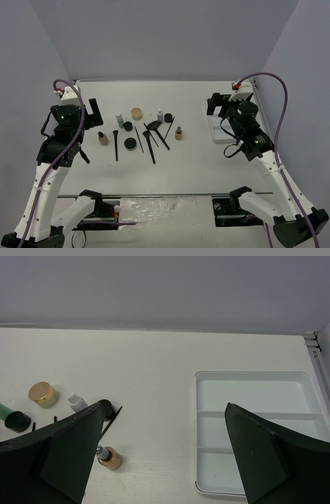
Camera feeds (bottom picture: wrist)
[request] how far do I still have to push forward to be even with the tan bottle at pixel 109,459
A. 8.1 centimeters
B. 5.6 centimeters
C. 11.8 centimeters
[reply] B
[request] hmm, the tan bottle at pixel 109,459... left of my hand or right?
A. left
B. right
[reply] A
